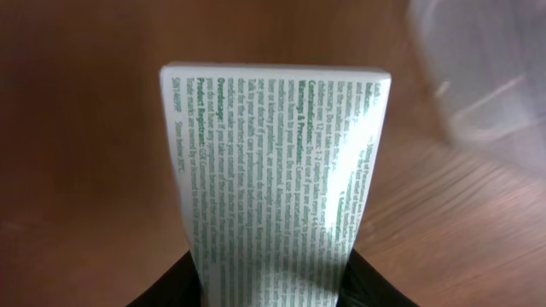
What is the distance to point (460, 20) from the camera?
0.165m

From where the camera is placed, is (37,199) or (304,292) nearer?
(304,292)

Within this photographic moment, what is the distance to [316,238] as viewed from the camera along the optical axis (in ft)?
0.226

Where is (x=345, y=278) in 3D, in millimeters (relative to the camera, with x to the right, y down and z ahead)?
(19, 34, 75)

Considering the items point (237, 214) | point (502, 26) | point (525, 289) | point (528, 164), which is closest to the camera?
point (237, 214)

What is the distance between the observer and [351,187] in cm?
6.5

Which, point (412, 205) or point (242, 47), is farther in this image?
point (412, 205)

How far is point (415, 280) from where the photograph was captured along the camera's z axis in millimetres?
209

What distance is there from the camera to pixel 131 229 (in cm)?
20.2

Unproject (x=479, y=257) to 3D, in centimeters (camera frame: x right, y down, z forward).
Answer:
(15.3, 7.7, 20.4)

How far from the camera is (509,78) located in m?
0.173

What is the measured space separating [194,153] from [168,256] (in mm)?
175

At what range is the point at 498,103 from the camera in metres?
0.177

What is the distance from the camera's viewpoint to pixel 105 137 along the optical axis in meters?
0.185

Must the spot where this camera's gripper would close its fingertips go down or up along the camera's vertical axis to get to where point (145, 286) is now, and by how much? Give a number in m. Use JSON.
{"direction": "down", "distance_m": 0.069}

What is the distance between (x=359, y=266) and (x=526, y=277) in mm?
226

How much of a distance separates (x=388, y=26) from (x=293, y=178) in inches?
5.83

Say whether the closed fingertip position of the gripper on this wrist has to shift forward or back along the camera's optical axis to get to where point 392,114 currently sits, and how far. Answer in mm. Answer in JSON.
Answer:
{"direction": "forward", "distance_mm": 85}

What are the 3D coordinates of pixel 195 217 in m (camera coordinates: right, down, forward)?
(-0.019, 0.015, 0.067)

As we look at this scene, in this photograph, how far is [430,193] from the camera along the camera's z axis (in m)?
0.192

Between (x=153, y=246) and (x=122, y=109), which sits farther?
(x=153, y=246)

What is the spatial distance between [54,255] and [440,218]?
28.8 centimetres

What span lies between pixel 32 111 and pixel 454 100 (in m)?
0.276

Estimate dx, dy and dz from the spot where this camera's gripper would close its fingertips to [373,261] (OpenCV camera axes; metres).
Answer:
(0.075, 0.046, 0.110)

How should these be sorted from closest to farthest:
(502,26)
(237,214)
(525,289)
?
(237,214)
(502,26)
(525,289)

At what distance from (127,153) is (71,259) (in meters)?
0.100

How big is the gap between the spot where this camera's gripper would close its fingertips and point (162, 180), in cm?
12.5
